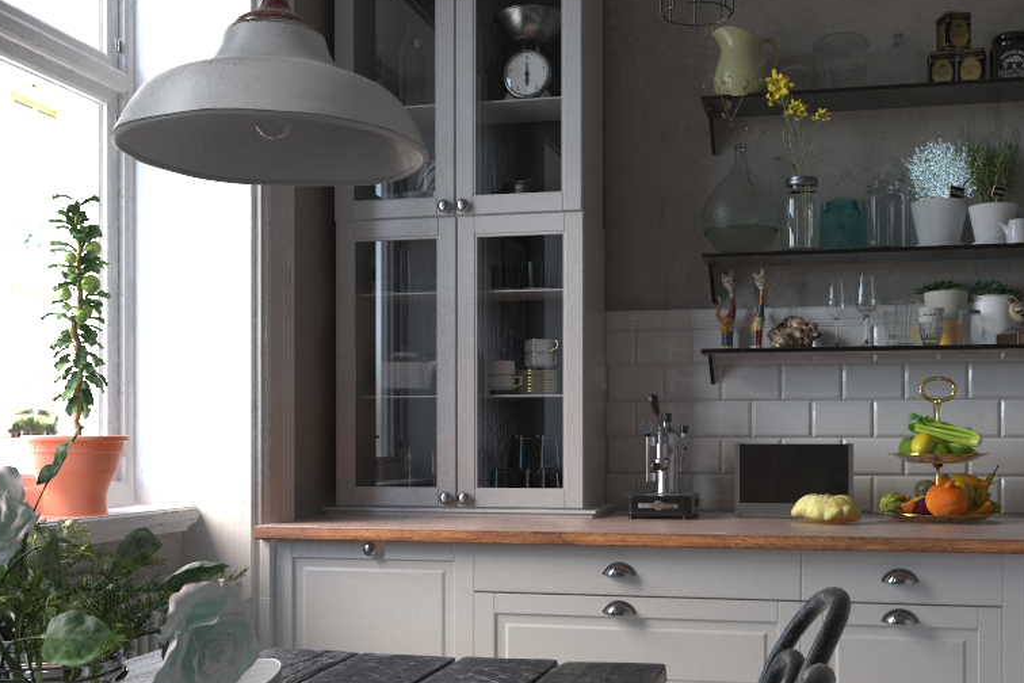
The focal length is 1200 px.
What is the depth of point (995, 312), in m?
3.623
